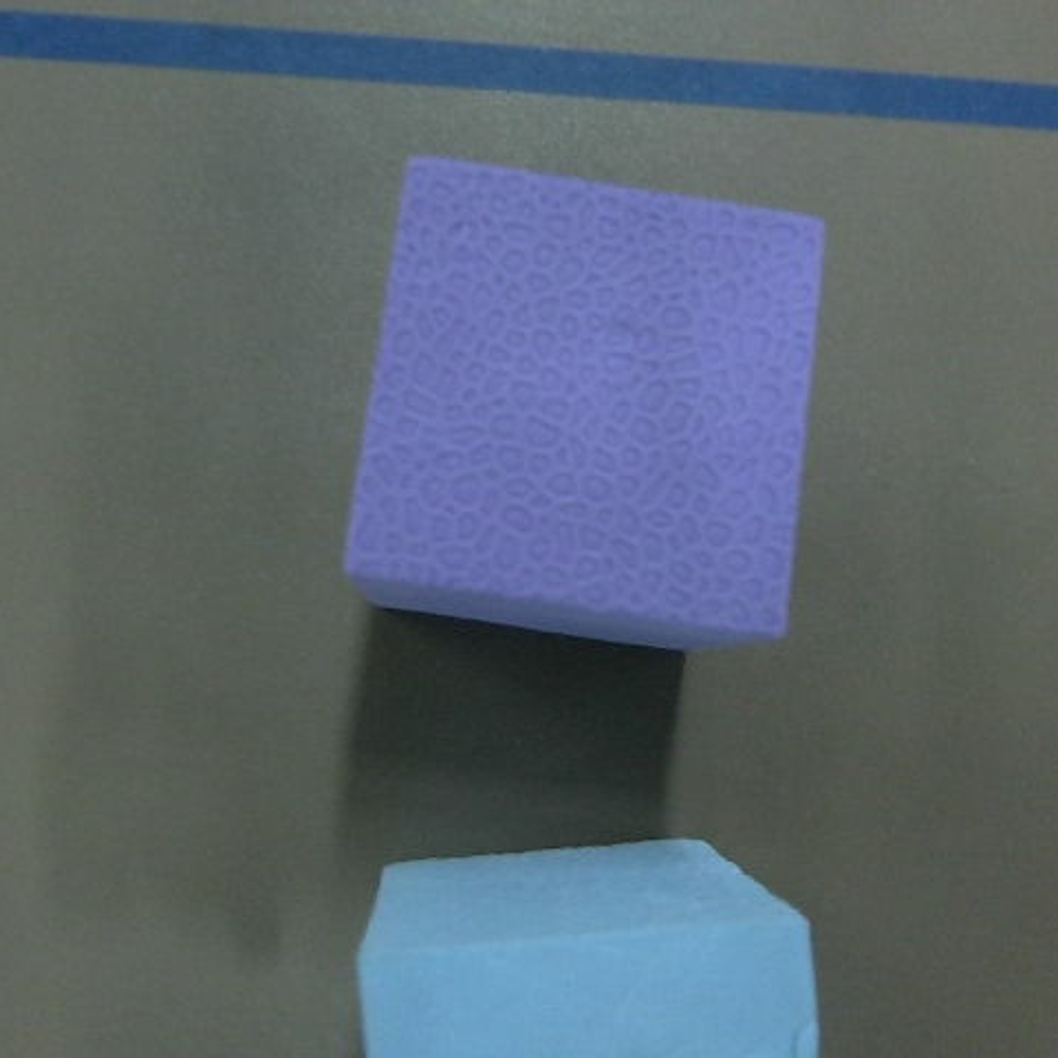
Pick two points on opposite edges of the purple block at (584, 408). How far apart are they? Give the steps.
True span ≈ 6.0 cm
Opposite edges: (376, 377), (806, 441)
Span in pixels = √((806 - 376)² + (441 - 377)²) = 435 px
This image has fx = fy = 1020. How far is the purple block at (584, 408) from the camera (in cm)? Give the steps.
Distance from the camera = focal length × true span / span in pixels = 1020 × 6.0 / 435 = 14.1 cm
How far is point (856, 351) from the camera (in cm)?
20.5
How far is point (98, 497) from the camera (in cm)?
19.7
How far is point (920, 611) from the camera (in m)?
0.20
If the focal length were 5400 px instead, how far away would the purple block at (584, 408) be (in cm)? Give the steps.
Distance from the camera = focal length × true span / span in pixels = 5400 × 6.0 / 435 = 74.5 cm
